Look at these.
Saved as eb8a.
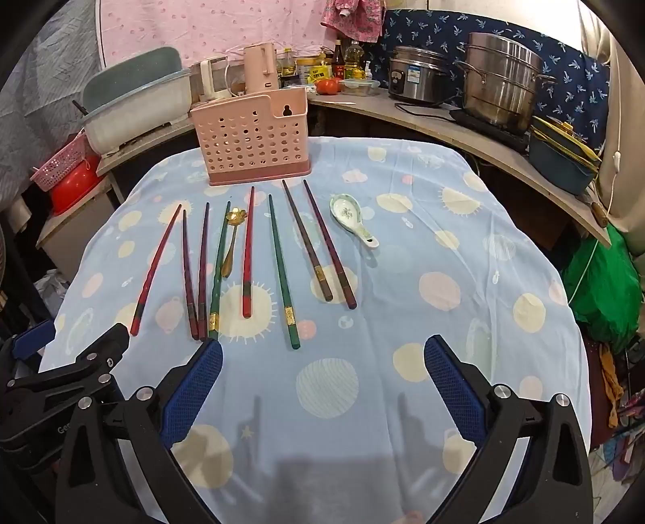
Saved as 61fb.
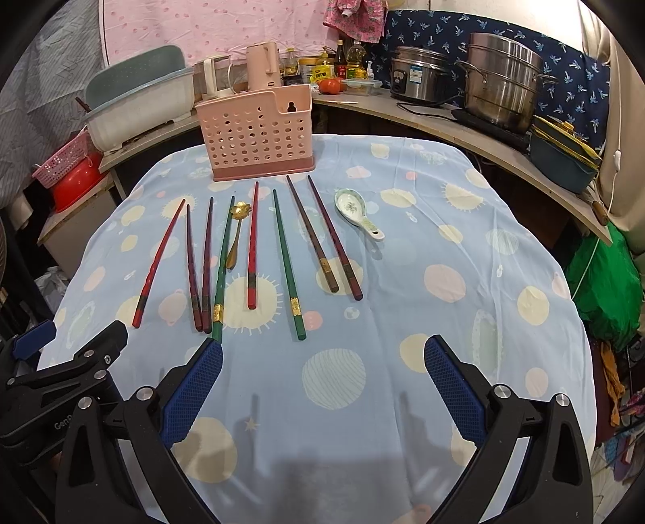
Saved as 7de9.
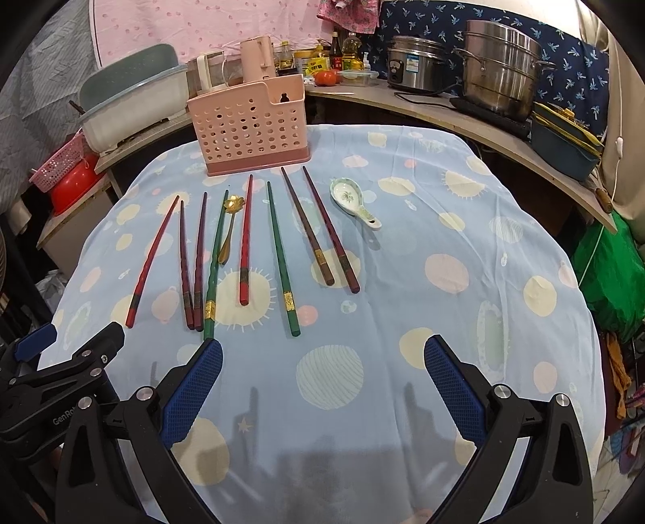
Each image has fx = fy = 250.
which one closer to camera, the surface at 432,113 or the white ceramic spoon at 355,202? white ceramic spoon at 355,202
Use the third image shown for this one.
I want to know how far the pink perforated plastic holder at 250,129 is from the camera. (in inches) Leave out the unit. 13.1
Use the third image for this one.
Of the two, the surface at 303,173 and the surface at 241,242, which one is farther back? surface at 303,173
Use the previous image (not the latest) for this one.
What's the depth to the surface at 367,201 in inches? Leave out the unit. 13.0
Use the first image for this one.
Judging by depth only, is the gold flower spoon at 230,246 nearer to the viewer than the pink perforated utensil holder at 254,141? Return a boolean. True
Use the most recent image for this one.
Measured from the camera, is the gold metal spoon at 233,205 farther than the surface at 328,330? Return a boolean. True
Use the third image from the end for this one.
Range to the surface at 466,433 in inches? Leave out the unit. 2.5
